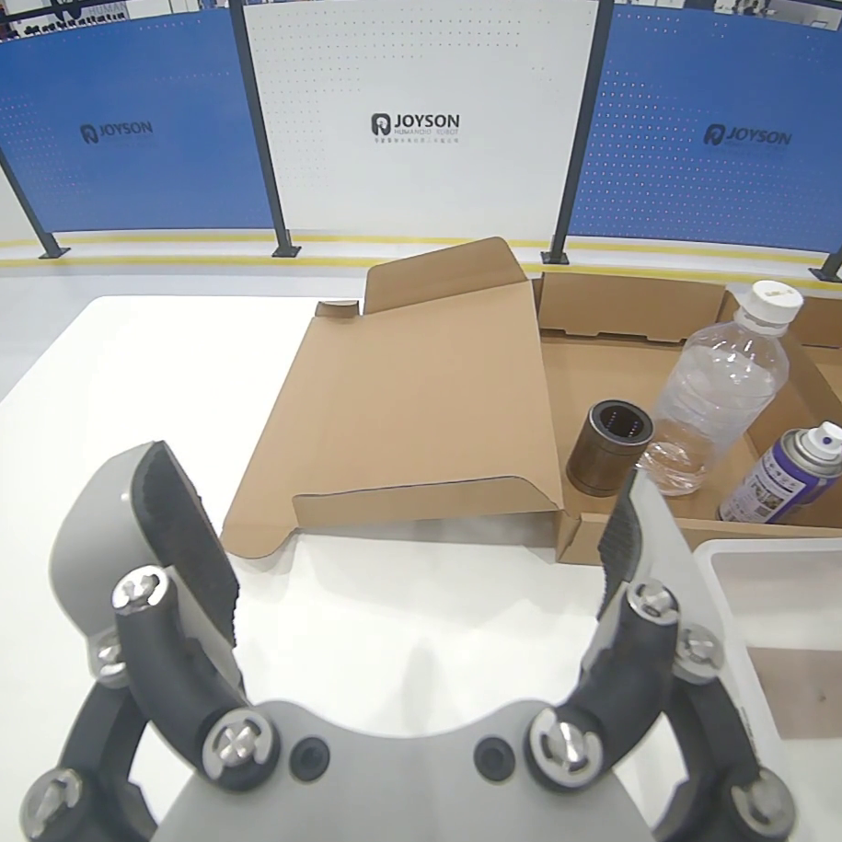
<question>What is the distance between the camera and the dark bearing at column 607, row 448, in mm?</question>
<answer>~336 mm</answer>
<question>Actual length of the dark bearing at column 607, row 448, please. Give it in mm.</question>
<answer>~84 mm</answer>
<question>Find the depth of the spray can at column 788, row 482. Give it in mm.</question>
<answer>~292 mm</answer>
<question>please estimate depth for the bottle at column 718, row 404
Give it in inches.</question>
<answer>~11.7 in</answer>
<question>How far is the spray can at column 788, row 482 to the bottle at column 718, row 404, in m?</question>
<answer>~0.073 m</answer>
